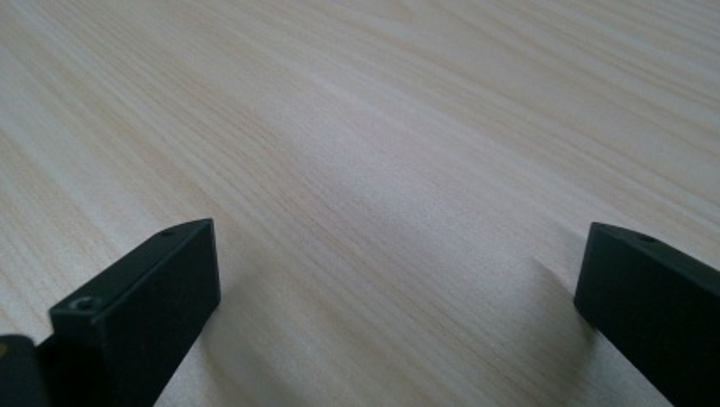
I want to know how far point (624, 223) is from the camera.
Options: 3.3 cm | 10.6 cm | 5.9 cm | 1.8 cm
10.6 cm

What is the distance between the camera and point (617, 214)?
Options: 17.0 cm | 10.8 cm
10.8 cm

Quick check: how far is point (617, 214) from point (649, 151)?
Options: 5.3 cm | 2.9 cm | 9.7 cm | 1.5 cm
2.9 cm

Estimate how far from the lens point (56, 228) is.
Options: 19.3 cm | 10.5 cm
10.5 cm

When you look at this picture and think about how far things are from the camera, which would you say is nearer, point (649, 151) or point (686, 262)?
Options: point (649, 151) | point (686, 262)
point (686, 262)

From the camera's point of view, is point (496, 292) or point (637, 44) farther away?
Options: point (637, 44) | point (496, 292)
point (637, 44)

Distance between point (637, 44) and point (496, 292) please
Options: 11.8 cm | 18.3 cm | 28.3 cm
11.8 cm

